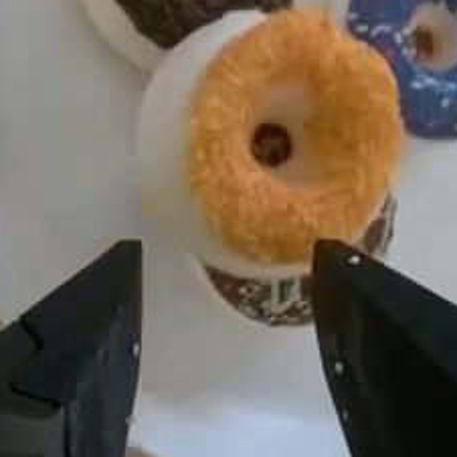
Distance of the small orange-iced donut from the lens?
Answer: 11.9 centimeters
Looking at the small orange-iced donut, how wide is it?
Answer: 4.7 centimeters
